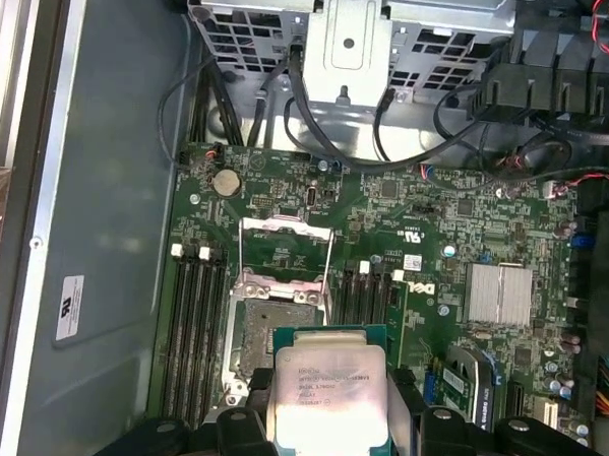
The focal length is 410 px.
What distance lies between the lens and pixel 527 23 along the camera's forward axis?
0.23m

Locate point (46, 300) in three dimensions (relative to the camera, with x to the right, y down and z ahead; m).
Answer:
(-0.107, 0.030, 0.166)

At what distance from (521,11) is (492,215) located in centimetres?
13.8

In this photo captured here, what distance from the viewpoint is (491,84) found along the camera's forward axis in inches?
9.17

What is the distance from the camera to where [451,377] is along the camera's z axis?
9.97 inches

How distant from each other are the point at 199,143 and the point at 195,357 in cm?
16.2

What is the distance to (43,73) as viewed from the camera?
162 mm

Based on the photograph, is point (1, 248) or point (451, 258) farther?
point (451, 258)

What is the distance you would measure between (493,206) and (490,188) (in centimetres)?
1.4

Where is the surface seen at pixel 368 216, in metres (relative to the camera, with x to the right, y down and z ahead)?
(0.048, -0.008, 0.304)

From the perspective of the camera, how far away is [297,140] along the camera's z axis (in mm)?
318

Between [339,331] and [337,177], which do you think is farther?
[337,177]

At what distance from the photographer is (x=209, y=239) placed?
0.31 meters

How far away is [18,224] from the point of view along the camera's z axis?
0.16 m

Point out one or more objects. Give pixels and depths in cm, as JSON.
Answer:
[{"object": "cpu cover", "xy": [286, 246], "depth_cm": 30.4}, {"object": "silver heatsink", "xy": [503, 294], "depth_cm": 28.8}]

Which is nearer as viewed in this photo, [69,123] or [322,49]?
[69,123]

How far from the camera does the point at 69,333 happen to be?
196mm

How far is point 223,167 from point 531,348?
26.7cm
